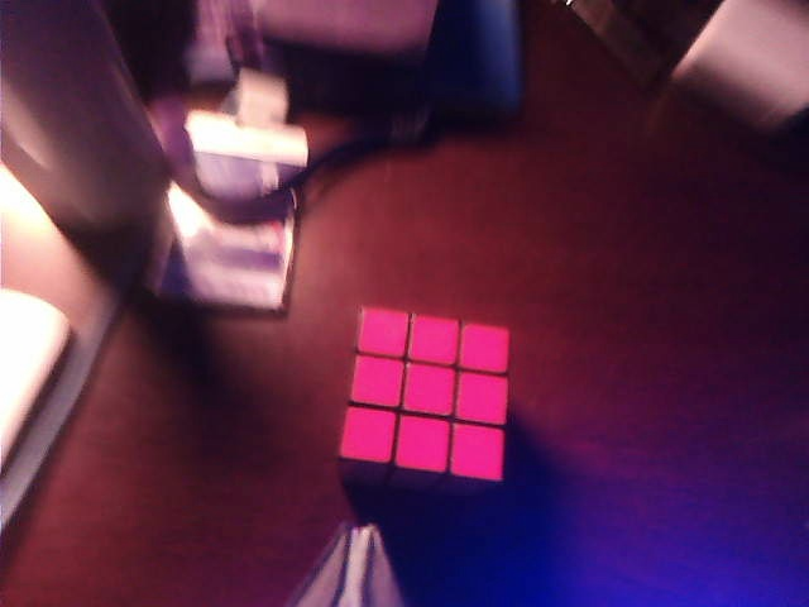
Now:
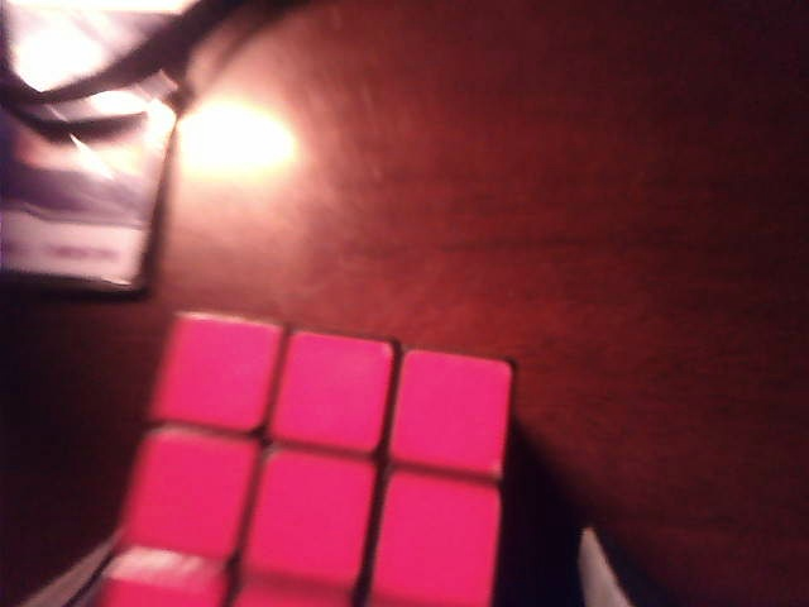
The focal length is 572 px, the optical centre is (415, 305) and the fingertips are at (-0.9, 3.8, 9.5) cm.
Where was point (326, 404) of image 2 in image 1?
[431, 345]
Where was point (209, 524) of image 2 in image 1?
[387, 393]
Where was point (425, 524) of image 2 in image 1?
[476, 390]
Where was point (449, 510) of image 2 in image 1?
[486, 386]
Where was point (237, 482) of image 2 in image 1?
[396, 377]
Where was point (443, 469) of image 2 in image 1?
[482, 371]
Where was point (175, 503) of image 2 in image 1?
[369, 381]
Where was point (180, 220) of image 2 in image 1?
[300, 280]
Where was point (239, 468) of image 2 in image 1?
[397, 371]
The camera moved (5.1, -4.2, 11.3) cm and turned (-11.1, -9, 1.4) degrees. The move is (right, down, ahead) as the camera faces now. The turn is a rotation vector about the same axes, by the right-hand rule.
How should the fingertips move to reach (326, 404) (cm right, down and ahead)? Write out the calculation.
In image 1: (431, 345)
Lens distortion: small
Without the rotation = (431, 345) rotated by (11.1, 9, -1.4) degrees = (522, 232)
Disparity in x = 522 - 326 = 196 px
Pixels from centre = 522 - 415 = 107 px
Depth = (focal length · move right - pixels from centre · move ahead) / disparity = (572 · 5.1 - 107 · 11.3) / 196 = (2917.2 - 1209.1) / 196 = 1708.1 / 196 = 8.7 cm
Right of the camera = (x - centre x) · depth / focal length = (326 - 415) · 8.7 / 572 = -1.4 cm
Down from the camera = (y - centre y) · depth / focal length = (404 - 305) · 8.7 / 572 = 1.5 cm
From the fingertips = (right, down, depth) - fingertips = (-1.4, 1.5, 8.7) - (-0.9, 3.8, 9.5) = (-0.5, -2.3, -0.8) cm
Is that point where the fingertips would close? no
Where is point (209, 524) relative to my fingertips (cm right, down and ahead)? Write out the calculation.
In image 1: (387, 393)
Lens distortion: small
Without the rotation = (387, 393) rotated by (11.1, 9, -1.4) degrees = (478, 281)
Disparity in x = 478 - 209 = 269 px
Pixels from centre = 478 - 415 = 63 px
Depth = (focal length · move right - pixels from centre · move ahead) / disparity = (572 · 5.1 - 63 · 11.3) / 269 = (2917.2 - 711.9) / 269 = 2205.3 / 269 = 8.2 cm
Right of the camera = (x - centre x) · depth / focal length = (209 - 415) · 8.2 / 572 = -3.0 cm
Down from the camera = (y - centre y) · depth / focal length = (524 - 305) · 8.2 / 572 = 3.1 cm
From the fingertips = (right, down, depth) - fingertips = (-3.0, 3.1, 8.2) - (-0.9, 3.8, 9.5) = (-2.1, -0.7, -1.3) cm
Is that point where the fingertips would close? maybe
